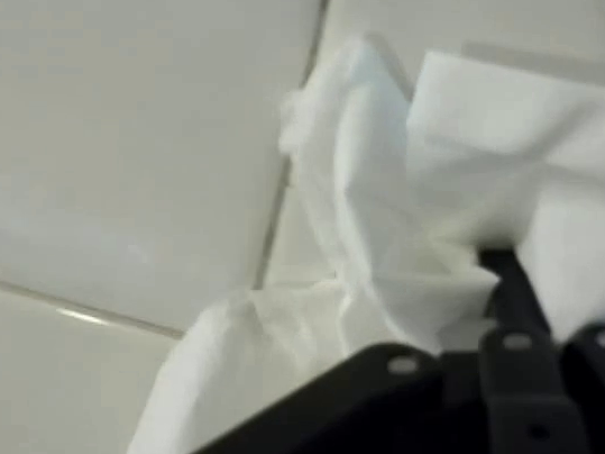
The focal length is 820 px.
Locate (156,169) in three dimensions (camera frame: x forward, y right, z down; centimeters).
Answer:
(17.5, -3.0, -1.2)

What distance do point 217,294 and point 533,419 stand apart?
0.317ft

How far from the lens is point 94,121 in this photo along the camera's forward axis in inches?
6.84

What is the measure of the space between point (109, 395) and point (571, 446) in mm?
131

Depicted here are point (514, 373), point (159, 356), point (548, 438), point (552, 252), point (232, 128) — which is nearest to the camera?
point (548, 438)

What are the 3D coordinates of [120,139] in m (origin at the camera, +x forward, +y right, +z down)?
(0.174, -0.037, -0.018)

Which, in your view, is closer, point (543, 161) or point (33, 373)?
point (543, 161)

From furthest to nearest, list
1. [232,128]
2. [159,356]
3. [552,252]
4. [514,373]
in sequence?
[159,356], [232,128], [552,252], [514,373]

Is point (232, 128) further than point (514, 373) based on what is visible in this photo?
Yes

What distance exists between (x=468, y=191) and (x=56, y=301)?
0.318 feet

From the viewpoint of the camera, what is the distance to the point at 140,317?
0.189m

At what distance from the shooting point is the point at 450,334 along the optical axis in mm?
157

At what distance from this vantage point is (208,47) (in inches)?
6.40

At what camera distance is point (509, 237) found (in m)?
0.157

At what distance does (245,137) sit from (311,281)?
0.034 m

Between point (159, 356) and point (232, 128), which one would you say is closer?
point (232, 128)

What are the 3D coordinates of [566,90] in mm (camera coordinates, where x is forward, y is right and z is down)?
(146, 48, -25)

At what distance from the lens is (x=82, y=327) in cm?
19.3

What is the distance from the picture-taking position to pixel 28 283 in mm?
192

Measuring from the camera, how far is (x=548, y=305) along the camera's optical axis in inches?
5.50

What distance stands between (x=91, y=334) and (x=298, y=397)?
93mm

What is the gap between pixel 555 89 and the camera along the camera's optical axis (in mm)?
146

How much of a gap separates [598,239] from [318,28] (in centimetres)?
6.5
